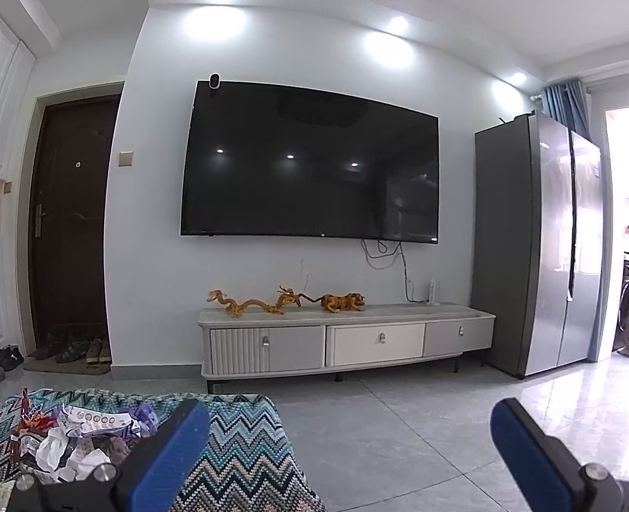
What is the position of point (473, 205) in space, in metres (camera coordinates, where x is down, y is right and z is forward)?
(-0.391, 1.123, 2.201)

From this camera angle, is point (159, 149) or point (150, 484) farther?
point (159, 149)

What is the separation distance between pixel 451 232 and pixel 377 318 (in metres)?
0.886

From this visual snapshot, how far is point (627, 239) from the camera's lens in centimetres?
195.3

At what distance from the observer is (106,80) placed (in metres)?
1.846

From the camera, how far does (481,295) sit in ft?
6.916

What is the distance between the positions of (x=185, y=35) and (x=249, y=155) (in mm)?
969

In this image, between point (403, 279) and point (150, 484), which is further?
point (403, 279)

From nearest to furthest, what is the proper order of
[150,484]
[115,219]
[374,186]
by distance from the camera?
[150,484], [115,219], [374,186]

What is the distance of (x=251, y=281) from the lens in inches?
70.64

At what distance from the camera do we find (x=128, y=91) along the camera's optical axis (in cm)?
158.5

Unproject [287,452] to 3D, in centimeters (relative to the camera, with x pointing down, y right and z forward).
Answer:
(29.4, -4.8, 44.5)

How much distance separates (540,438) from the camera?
2.70 inches

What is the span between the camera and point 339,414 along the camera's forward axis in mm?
1402

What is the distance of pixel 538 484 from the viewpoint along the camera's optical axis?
6.0cm

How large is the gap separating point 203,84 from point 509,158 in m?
1.910

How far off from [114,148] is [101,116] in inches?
33.50

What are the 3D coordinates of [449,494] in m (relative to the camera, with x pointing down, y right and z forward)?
(0.754, 0.421, 0.804)

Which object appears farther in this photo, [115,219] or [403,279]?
[403,279]

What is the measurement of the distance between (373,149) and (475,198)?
88.4 cm

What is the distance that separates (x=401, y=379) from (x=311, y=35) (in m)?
2.212

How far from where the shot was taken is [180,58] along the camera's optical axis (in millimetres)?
1641

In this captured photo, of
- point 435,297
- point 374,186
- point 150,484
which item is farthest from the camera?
point 435,297
